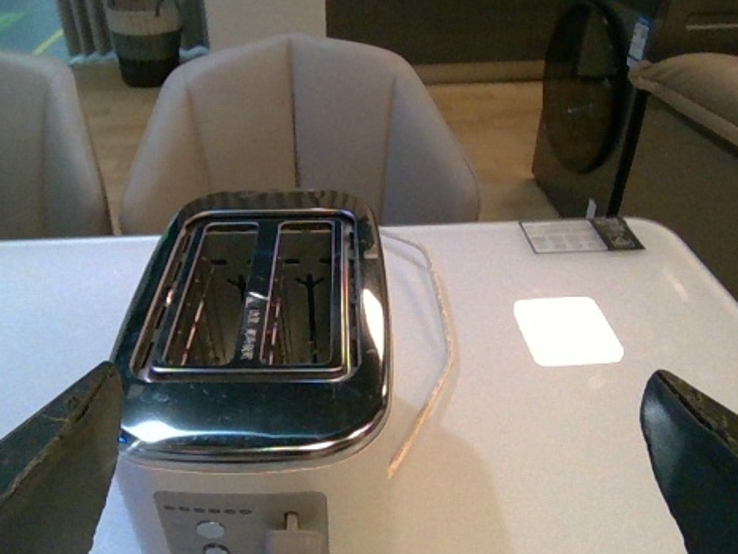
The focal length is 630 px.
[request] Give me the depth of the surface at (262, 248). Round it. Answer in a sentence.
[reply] The depth of the surface at (262, 248) is 16 in.
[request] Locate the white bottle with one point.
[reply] I can't find the white bottle in this picture.
